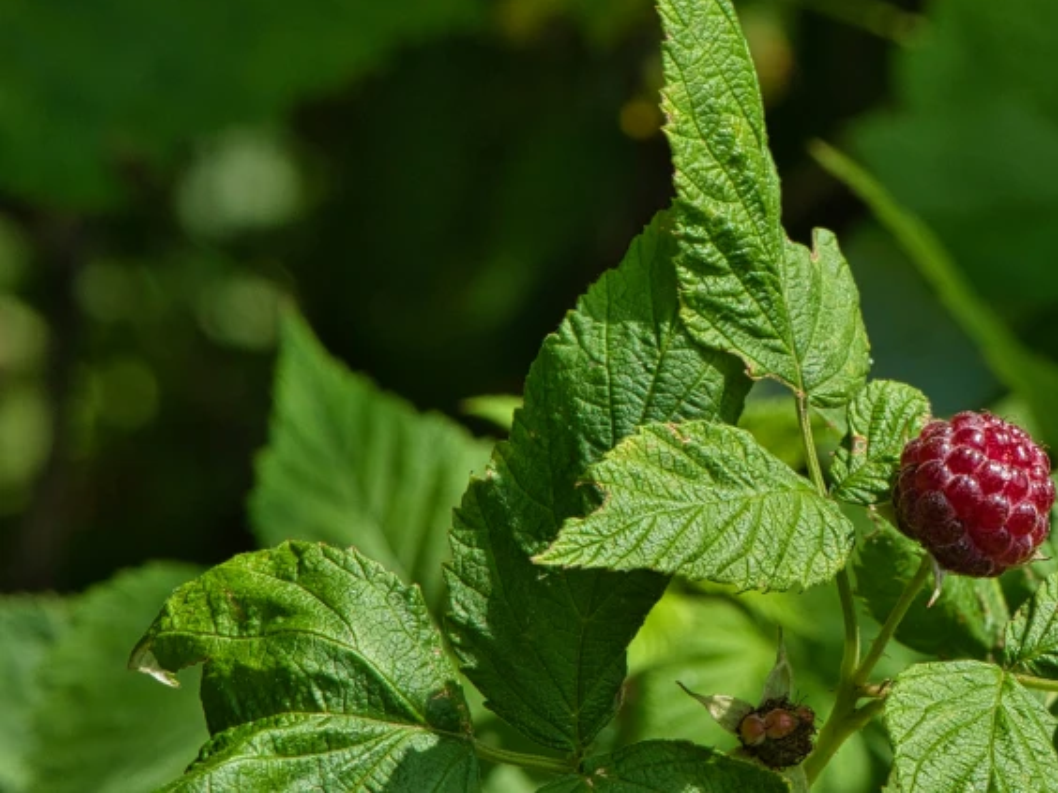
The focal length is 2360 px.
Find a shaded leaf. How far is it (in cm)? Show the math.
Location: (314, 673)
Edge pixels: (160, 613), (471, 737)
Size in the image = sqrt((471 - 160)**2 + (737 - 613)**2) = 335 px
Physical size ~ 3.4 cm
Depth = focal length * physical size / size in the image = 2360 * 3.4 / 335 = 24.0 cm
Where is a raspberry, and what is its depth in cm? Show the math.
Location: (974, 493)
Edge pixels: (923, 426), (1025, 561)
Size in the image = sqrt((1025 - 923)**2 + (561 - 426)**2) = 169 px
Physical size ~ 1.7 cm
Depth = focal length * physical size / size in the image = 2360 * 1.7 / 169 = 23.7 cm
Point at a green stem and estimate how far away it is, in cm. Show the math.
Location: (845, 572)
Edge pixels: (800, 396), (852, 673)
Size in the image = sqrt((852 - 800)**2 + (673 - 396)**2) = 282 px
Physical size ~ 2.9 cm
Depth = focal length * physical size / size in the image = 2360 * 2.9 / 282 = 24.3 cm
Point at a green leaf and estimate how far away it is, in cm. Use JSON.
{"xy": [741, 195], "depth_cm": 24.3}
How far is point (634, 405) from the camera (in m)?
0.246
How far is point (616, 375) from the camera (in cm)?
24.6
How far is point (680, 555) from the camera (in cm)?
22.8
